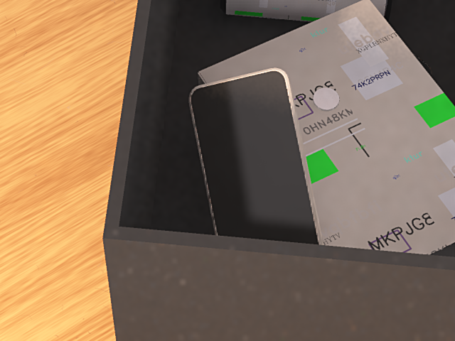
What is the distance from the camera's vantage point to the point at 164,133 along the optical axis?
1.051 meters

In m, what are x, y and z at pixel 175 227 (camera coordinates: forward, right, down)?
(1.012, -0.038, 0.043)

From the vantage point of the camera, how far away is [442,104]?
38.33 inches

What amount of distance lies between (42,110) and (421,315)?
380mm

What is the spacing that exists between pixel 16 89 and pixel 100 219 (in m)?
0.134

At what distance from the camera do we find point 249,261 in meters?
0.777

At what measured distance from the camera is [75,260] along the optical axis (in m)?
1.001

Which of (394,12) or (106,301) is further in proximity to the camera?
(394,12)

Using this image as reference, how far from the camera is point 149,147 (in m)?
0.937

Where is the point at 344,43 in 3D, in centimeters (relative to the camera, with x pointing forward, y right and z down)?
(100.7, 8.7, -9.4)

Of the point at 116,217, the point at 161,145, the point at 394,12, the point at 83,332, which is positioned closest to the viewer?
the point at 116,217

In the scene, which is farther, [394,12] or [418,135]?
[394,12]

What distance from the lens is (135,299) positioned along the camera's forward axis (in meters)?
0.840

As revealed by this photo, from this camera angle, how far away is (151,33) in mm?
867

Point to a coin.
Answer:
(325,99)

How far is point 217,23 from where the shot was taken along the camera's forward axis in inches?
43.36

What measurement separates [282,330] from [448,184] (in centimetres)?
16.6

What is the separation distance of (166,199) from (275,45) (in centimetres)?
14.2
